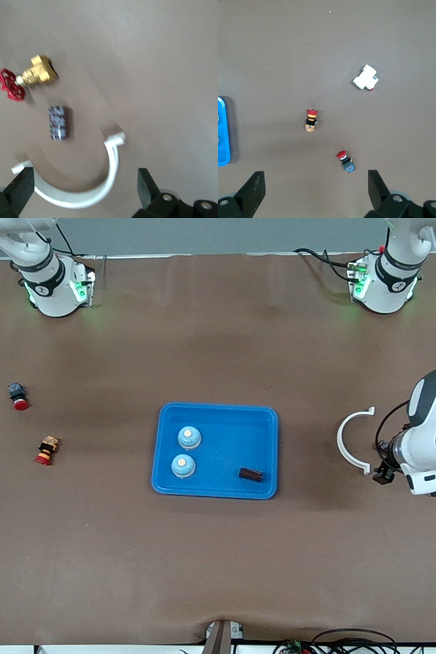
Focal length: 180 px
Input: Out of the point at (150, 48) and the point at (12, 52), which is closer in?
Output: point at (150, 48)
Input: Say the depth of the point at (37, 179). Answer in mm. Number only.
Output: 294
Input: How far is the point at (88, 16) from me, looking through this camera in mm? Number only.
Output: 237
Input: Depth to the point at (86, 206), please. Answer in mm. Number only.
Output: 298
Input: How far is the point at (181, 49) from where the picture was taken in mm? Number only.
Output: 225
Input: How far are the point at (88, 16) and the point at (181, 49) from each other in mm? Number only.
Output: 128
